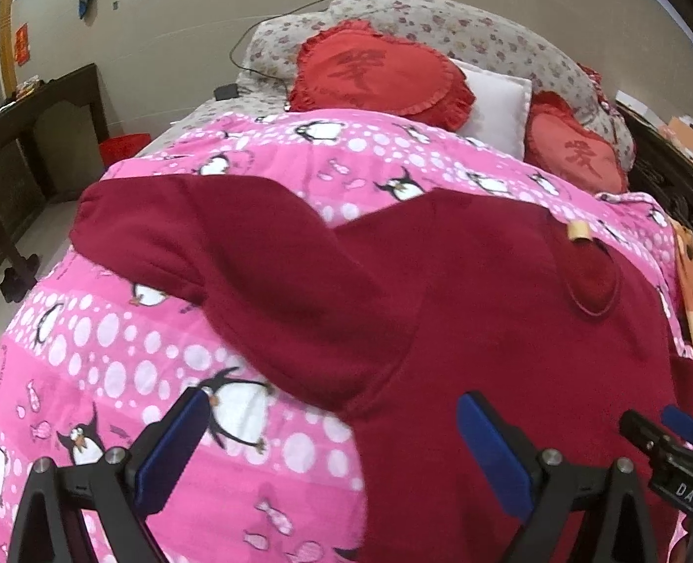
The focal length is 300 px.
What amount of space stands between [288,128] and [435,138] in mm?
188

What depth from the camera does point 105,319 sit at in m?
0.167

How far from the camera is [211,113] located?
2.034 feet

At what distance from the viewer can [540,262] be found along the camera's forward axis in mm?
207

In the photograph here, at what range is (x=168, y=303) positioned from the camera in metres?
0.190

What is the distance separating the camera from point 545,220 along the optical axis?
226mm

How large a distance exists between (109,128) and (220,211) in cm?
165.3

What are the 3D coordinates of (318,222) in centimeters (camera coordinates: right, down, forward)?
(-1.8, -3.8, 19.2)

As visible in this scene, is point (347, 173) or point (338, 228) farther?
point (347, 173)

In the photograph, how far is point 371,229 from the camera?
22.6 cm

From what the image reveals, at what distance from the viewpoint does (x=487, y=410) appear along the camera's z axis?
0.089 metres

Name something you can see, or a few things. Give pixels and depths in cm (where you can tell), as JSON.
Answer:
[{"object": "red basin", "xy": [123, 148], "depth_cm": 107.2}, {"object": "dark wooden cabinet", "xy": [9, 166]}, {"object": "sweater", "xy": [468, 314], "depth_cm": 19.4}]

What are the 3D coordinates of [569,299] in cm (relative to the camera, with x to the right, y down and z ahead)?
(18.3, 1.1, 19.8)

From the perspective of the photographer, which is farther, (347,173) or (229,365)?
(347,173)

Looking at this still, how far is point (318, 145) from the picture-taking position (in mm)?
278

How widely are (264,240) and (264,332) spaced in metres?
0.056

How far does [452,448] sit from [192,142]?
1.624ft

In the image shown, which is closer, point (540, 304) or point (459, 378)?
point (459, 378)
